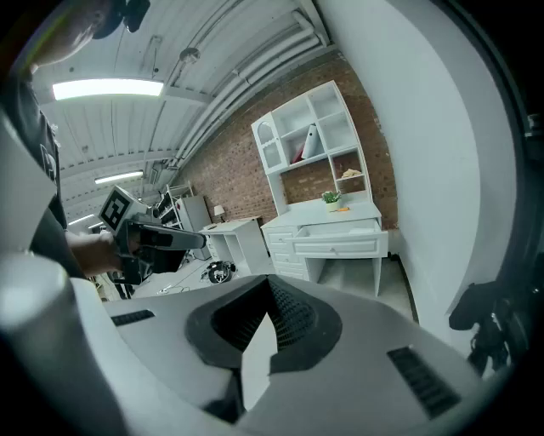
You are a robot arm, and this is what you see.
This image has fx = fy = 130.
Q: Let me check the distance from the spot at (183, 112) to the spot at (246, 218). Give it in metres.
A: about 2.322 m
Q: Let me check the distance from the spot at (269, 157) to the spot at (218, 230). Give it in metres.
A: about 1.319 m
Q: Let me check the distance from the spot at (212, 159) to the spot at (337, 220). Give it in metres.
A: about 2.584 m
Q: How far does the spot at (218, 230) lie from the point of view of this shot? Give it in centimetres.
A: about 193.7 cm
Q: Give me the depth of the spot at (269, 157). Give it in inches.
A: about 55.2 in
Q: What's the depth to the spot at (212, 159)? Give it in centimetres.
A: about 245.6 cm
